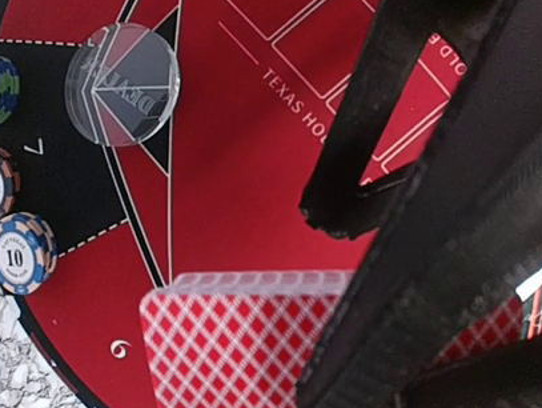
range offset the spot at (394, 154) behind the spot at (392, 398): 13.8 cm
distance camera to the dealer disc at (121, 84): 20.7 cm
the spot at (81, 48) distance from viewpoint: 20.6 cm
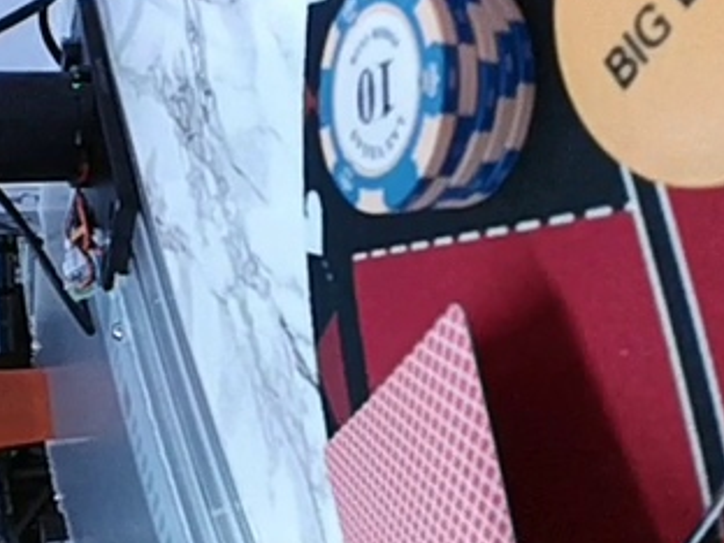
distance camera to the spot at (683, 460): 9.6 cm
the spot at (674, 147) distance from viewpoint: 9.1 cm
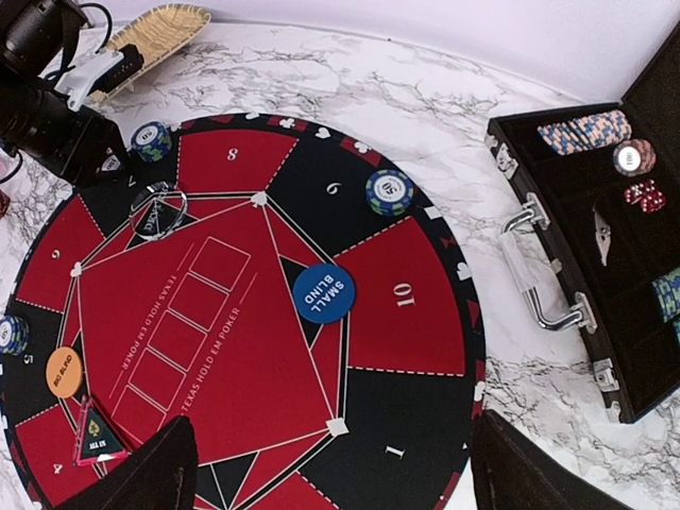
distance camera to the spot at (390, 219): 30.8 cm
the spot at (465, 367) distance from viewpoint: 25.4 cm
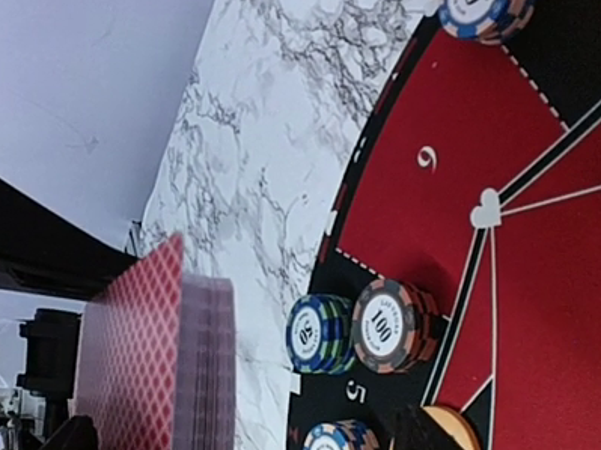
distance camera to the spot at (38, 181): 60.2 cm
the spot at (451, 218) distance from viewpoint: 21.3 cm
